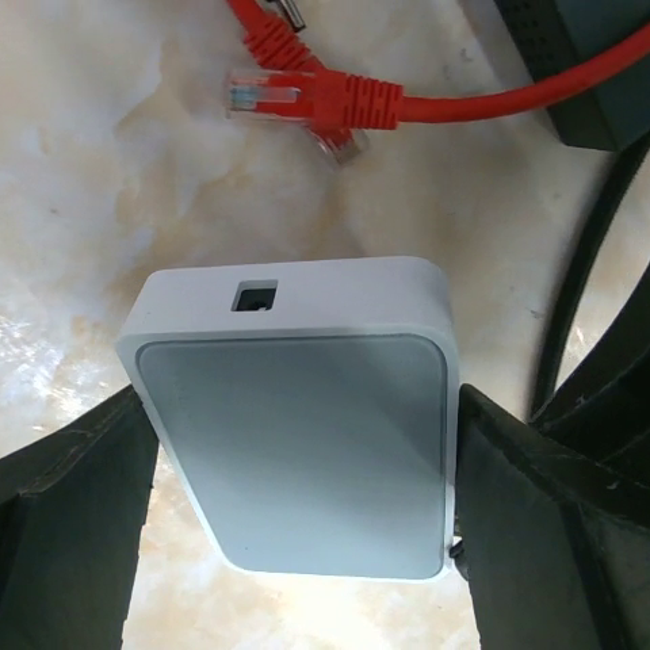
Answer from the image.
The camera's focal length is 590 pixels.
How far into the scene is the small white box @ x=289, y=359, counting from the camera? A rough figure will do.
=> 11 cm
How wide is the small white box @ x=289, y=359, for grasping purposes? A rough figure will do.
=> 7 cm
